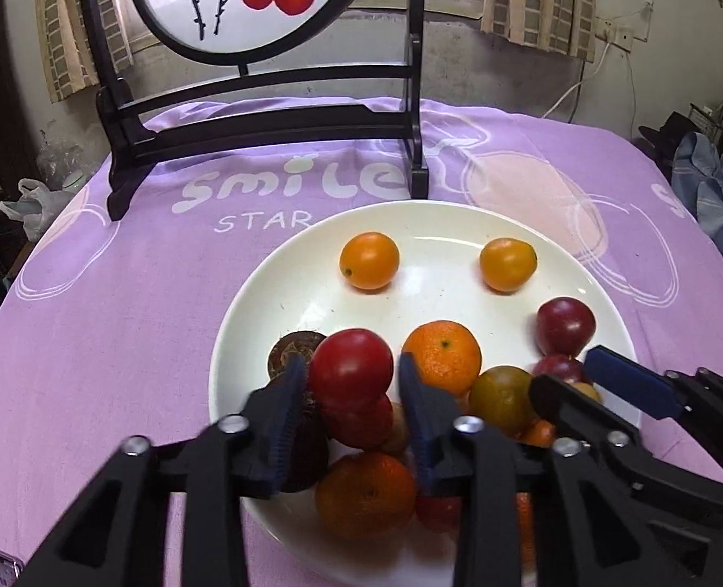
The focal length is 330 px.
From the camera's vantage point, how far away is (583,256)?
0.810ft

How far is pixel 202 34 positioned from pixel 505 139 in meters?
0.37

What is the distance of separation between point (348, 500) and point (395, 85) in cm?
99.0

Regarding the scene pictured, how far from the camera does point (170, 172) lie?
349 mm

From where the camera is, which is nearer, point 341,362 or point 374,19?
point 341,362

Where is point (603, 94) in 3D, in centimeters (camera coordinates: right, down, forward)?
(82.0, -64.7, 73.0)

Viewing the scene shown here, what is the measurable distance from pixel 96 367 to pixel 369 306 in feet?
0.69

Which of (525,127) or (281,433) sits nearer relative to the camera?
(281,433)

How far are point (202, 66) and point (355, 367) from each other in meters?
1.02

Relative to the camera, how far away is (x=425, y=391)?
0.325 feet

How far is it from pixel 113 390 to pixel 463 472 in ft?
0.74

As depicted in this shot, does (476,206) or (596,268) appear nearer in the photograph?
(596,268)

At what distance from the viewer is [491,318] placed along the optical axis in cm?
21.4

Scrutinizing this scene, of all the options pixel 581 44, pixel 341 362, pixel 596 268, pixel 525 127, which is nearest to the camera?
pixel 341 362

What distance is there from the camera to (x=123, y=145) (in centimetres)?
29.2

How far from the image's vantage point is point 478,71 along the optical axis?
76.9cm

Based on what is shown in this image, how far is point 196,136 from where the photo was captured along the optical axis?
316mm

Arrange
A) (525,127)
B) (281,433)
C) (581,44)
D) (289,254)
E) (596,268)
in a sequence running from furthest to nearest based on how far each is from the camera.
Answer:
(581,44) > (525,127) > (596,268) > (289,254) > (281,433)

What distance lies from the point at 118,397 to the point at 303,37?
320 millimetres

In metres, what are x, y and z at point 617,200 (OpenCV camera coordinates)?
(0.304, -0.106, 0.293)

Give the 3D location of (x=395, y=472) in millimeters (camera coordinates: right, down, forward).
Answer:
(15, 76, 125)

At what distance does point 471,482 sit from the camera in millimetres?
63

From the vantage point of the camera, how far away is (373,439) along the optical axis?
0.424 ft
